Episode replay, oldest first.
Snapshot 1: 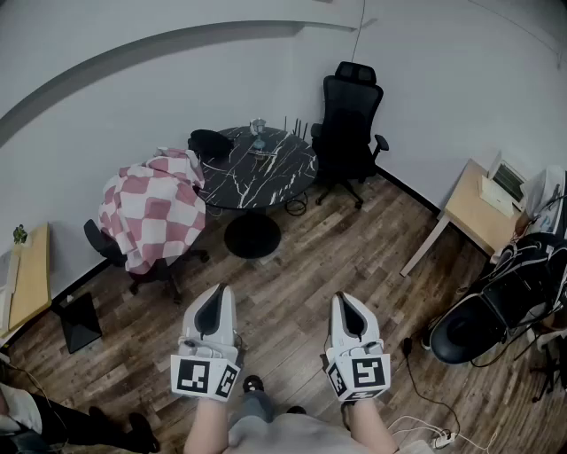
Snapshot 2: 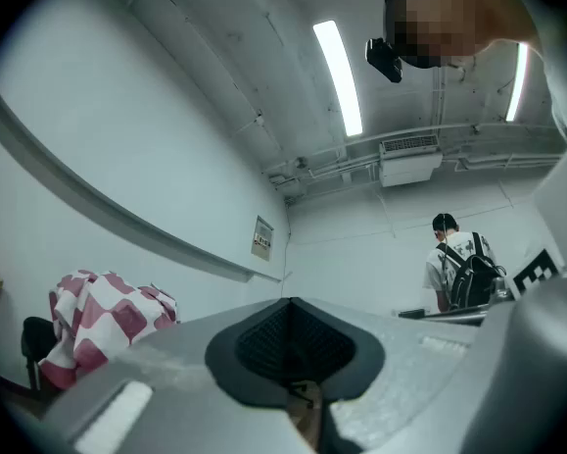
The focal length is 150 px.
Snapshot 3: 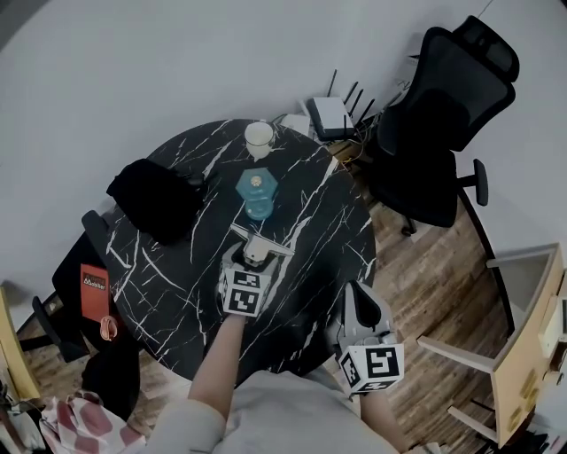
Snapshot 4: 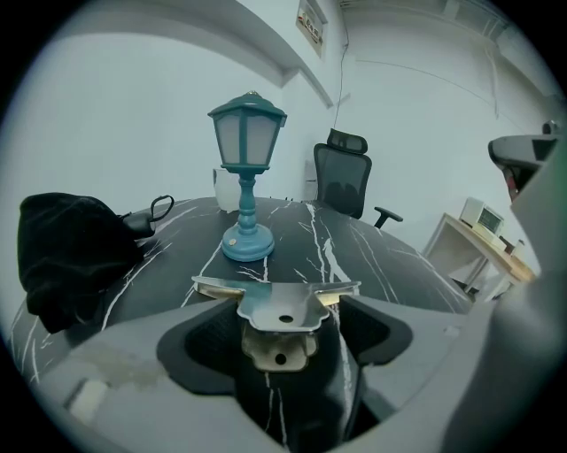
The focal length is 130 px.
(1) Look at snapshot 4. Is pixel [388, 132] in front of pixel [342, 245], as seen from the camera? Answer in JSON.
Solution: {"answer": false}
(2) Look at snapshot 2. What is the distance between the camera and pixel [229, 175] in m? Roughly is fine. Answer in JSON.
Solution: {"answer_m": 1.6}
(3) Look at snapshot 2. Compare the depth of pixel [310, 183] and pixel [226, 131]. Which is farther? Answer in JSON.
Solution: {"answer": "pixel [310, 183]"}
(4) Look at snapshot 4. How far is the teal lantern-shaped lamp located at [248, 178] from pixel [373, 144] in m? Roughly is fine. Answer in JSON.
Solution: {"answer_m": 1.4}
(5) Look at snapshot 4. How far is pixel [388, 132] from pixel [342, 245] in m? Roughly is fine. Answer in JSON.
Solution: {"answer_m": 1.4}
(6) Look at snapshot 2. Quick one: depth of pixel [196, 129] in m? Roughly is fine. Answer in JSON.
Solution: {"answer_m": 1.2}
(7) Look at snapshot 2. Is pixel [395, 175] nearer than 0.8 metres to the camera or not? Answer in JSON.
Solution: {"answer": false}
